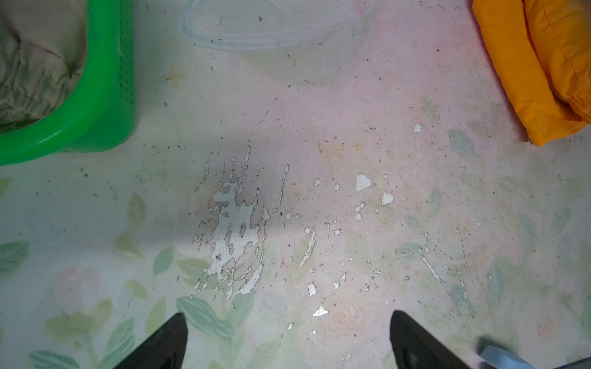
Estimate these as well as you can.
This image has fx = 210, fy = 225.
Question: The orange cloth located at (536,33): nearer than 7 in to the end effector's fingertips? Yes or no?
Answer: no

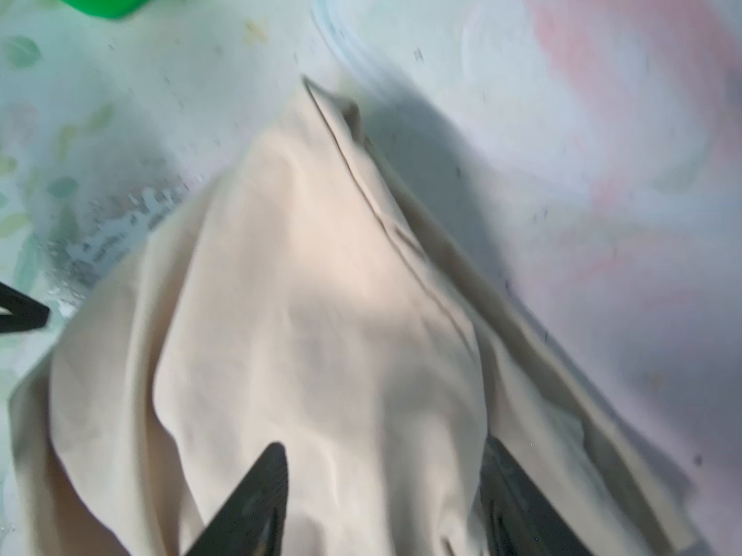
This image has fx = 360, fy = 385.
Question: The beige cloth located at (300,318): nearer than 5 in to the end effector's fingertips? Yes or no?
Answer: yes

